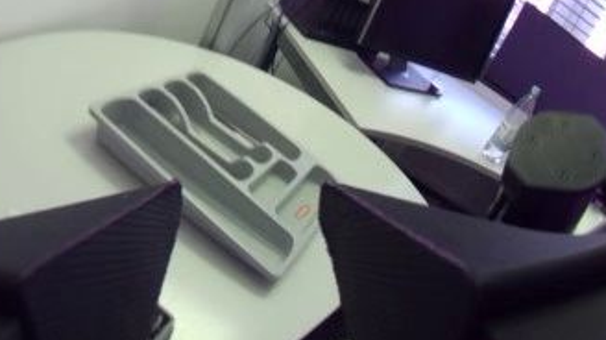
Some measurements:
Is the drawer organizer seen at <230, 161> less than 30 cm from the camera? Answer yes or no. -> no
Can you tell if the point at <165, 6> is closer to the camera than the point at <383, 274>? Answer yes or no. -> no
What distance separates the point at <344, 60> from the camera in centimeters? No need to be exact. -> It's roughly 141 cm from the lens.
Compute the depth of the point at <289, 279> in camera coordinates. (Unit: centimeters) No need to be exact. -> I'd say 57 cm.
